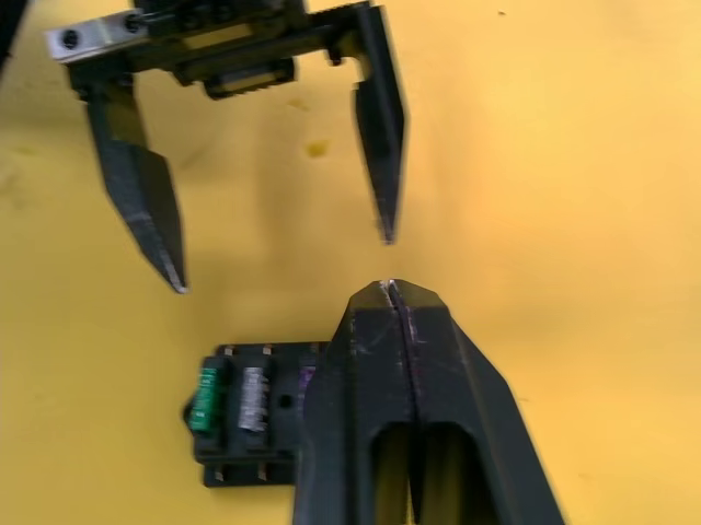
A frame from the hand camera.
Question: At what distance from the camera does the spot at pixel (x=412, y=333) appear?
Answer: I'd estimate 0.072 metres.

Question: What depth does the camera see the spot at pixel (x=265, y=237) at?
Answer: Approximately 0.197 metres.

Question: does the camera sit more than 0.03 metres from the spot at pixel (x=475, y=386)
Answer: yes

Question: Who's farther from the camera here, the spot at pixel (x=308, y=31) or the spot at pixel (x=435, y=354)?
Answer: The more distant is the spot at pixel (x=308, y=31).

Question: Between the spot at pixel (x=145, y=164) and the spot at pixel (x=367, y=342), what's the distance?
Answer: Looks like 0.116 metres.

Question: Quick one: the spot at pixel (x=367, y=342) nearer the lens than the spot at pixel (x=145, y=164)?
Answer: yes

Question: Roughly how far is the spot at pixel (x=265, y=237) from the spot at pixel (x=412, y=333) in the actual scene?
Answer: Estimated: 0.136 metres.

